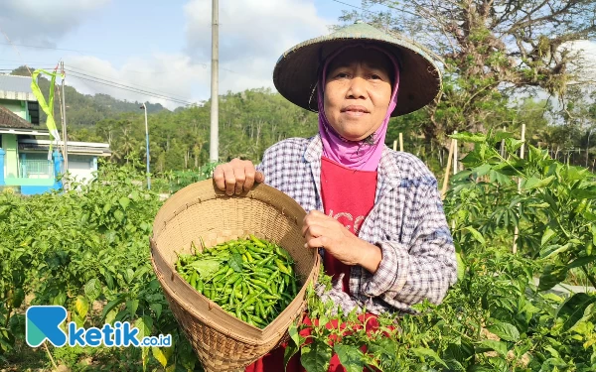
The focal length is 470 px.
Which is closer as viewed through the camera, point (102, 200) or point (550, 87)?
point (102, 200)

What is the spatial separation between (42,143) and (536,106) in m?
24.8

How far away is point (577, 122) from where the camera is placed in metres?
17.5

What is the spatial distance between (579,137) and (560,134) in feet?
20.0

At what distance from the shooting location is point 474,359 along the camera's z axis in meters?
1.21

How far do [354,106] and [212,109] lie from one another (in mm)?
8512

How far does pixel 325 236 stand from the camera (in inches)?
48.4

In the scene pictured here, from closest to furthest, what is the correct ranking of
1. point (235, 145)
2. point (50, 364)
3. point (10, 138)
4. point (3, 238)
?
point (3, 238) → point (50, 364) → point (10, 138) → point (235, 145)

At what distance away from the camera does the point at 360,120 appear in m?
1.57

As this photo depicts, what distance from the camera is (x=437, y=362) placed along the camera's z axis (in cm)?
109

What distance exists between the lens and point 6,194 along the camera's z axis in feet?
11.4

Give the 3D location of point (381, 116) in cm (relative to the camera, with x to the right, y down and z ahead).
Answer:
(29, -24, 162)

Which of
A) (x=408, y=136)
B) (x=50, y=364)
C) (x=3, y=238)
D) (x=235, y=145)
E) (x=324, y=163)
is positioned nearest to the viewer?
(x=324, y=163)

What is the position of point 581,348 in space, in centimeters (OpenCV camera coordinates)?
(70, 40, 116)

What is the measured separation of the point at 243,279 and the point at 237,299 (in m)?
0.07

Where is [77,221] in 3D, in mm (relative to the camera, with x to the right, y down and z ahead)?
(-1268, 206, 2719)

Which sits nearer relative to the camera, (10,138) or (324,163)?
(324,163)

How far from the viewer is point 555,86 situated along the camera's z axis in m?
11.7

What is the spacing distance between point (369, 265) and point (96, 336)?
273 cm

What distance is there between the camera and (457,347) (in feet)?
3.84

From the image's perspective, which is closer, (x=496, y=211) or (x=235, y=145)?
(x=496, y=211)

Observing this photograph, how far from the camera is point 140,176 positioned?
3098 mm

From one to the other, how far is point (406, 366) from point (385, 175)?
0.74m
